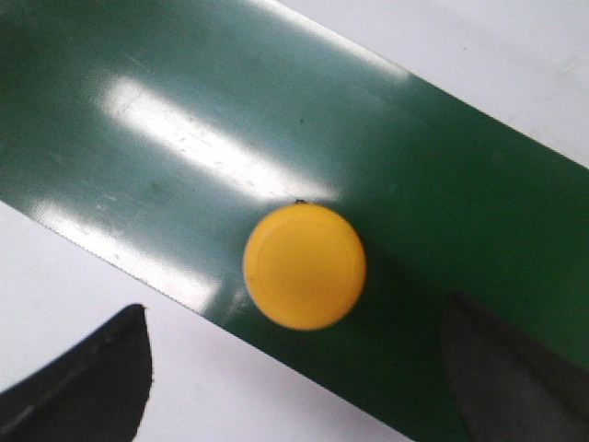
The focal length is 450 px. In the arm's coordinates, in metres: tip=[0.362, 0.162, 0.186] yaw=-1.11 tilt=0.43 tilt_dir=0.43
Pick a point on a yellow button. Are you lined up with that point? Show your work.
Yellow button: at (304, 258)
Going straight down, the gripper lands at: (301, 314)
Offset right in the image ≈ 0.001 m
Offset up in the image ≈ 0.018 m
Image right, in the arm's axes = (cos(yaw), sin(yaw)) = (cos(-1.11), sin(-1.11)) = (0.445, -0.896)
Image up, in the arm's axes = (-sin(yaw), cos(yaw)) = (0.896, 0.445)
Move = offset right × image right + offset up × image up = 0.001 × (0.445, -0.896) + 0.018 × (0.896, 0.445) = (0.017, 0.007) m
Target = tip + move = (0.362, 0.162) + (0.017, 0.007) = (0.379, 0.169) m
Length of the move = √(0.017² + 0.007²) = 0.018 m
Lined up (within 0.02 m)? 0.018 < 0.02, so yes
